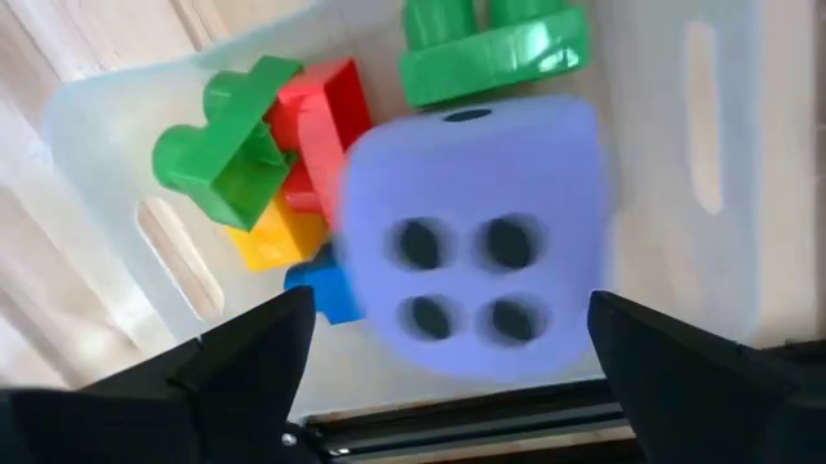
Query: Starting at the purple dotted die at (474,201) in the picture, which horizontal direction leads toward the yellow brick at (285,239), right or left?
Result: left
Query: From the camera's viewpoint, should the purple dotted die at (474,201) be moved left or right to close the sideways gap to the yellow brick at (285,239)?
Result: left
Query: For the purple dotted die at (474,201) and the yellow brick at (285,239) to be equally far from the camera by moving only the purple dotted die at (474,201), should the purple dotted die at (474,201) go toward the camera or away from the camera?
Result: away from the camera
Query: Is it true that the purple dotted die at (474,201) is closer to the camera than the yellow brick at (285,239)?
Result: yes
